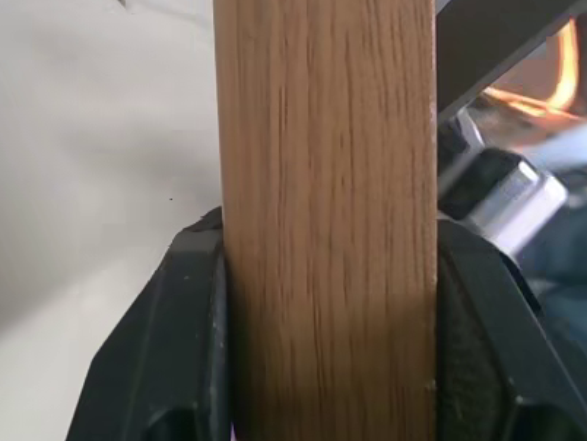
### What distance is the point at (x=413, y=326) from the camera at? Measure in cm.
7.4 cm

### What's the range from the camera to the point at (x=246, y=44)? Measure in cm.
7.3 cm

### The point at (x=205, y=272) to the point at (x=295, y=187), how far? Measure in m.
0.016 m

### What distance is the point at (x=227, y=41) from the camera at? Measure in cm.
7.5 cm

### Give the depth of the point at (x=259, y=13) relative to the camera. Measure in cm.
7.1 cm

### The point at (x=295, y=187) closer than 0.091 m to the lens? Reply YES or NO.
YES

